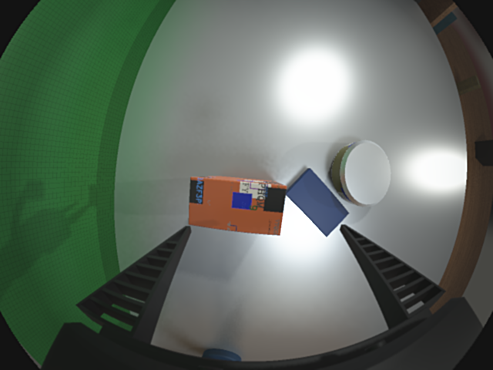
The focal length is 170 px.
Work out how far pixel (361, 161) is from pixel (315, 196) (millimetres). 74 mm
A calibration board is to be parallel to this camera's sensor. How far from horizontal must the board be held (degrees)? 5°
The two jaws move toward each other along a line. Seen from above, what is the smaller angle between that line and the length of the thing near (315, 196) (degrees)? 44°
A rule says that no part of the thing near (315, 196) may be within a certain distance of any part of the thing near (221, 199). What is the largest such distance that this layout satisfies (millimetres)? 12 mm
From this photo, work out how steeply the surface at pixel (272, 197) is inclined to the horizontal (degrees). 0°
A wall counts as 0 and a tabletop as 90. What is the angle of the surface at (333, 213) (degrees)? 90°
